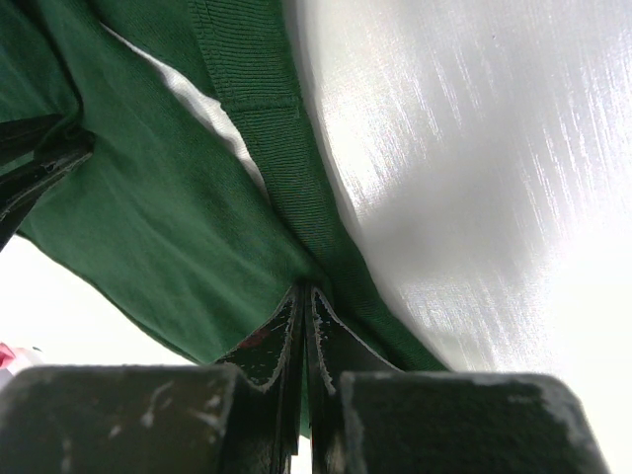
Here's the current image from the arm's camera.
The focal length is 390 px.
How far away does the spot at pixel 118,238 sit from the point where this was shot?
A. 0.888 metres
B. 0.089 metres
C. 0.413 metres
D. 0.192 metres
D
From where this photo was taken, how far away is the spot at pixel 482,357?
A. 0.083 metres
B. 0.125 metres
B
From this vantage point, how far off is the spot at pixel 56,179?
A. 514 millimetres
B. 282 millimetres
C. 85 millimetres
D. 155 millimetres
D
